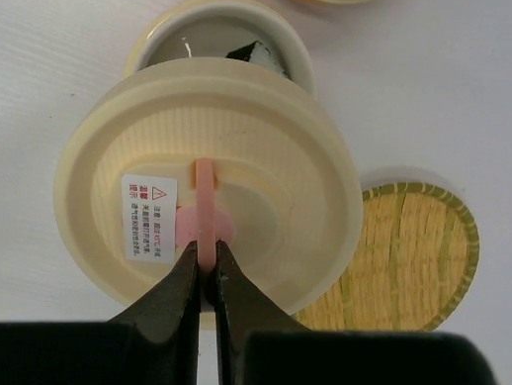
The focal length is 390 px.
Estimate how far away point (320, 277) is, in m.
0.153
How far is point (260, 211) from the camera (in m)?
0.140
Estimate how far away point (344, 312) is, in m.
0.351
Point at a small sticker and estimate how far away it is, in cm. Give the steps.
Pixel: (149, 197)
Edges: (123, 219), (174, 219)
Size in pixels = 174 - 123 = 51 px
Physical size ≈ 2.0 cm
Distance = focal length · physical size / size in pixels = 390 · 2.0 / 51 = 15.3 cm
